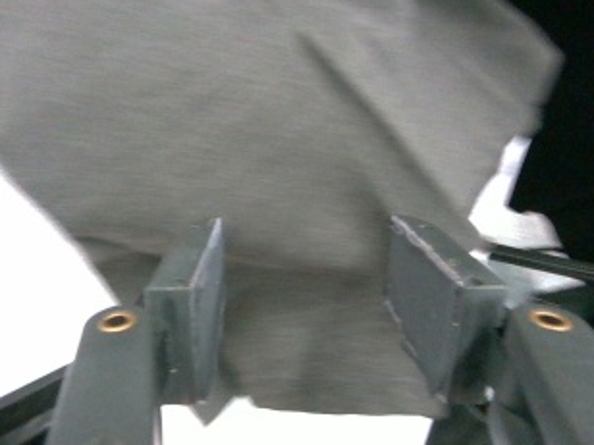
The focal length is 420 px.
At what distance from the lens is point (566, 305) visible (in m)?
1.325

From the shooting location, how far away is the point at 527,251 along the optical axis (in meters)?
1.302

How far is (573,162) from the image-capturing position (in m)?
1.120

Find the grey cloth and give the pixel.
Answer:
[249,153]

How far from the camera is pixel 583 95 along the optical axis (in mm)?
958

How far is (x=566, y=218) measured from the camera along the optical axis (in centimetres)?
129.8

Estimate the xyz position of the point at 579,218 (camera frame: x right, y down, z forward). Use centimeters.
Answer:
(82.0, -1.2, 126.0)

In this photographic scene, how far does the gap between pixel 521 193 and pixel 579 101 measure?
14.20 inches

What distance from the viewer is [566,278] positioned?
134.6cm

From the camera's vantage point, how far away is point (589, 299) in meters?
1.268

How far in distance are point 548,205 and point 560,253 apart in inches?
6.97

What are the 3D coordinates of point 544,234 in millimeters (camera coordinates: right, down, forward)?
(799, 37, 1398)

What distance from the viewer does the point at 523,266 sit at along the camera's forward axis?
51.76 inches
